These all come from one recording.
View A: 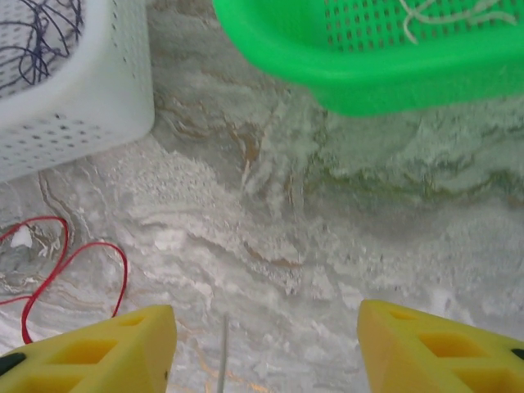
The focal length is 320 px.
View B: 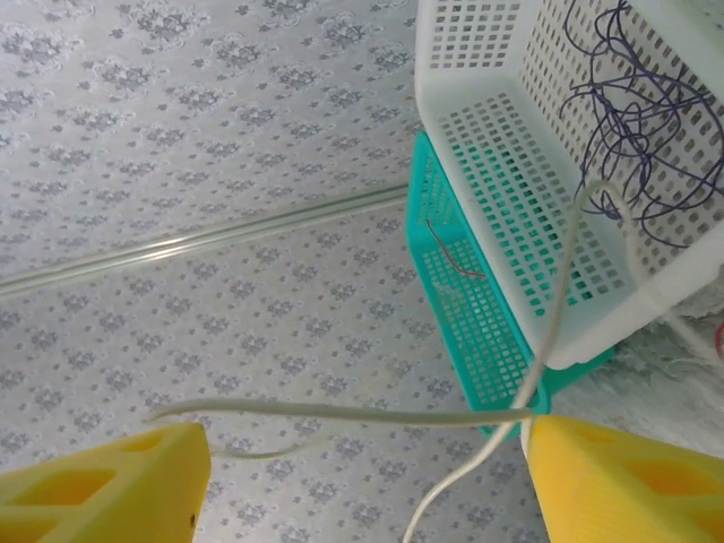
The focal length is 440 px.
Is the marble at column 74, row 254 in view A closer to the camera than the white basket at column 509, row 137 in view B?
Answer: yes
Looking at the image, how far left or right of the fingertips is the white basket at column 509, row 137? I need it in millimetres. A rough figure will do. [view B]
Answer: 153 millimetres to the right
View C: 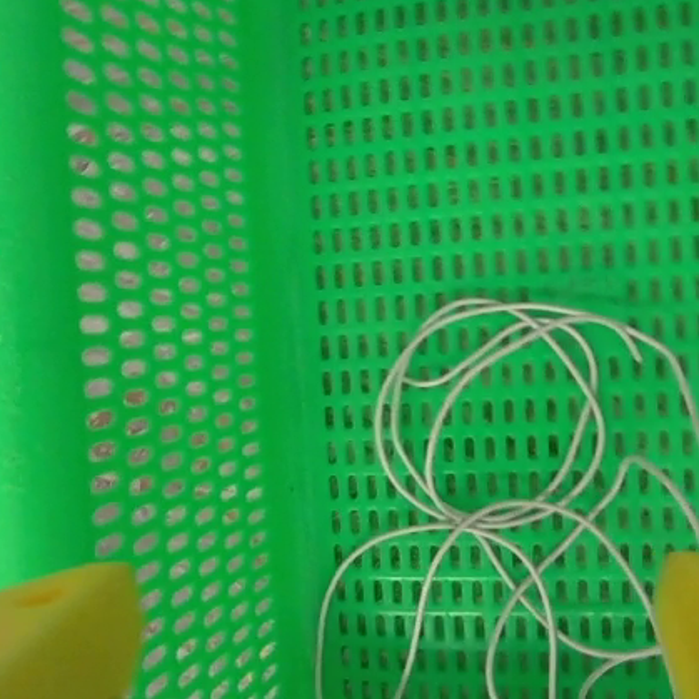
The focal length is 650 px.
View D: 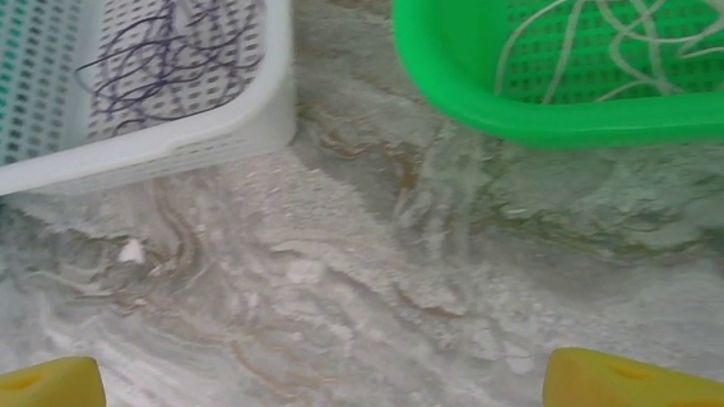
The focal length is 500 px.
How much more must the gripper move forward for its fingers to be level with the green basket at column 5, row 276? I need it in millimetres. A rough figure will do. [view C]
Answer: 56 millimetres
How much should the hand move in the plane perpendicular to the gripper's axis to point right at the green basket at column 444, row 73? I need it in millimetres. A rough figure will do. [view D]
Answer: 51 millimetres to the right, 28 millimetres up
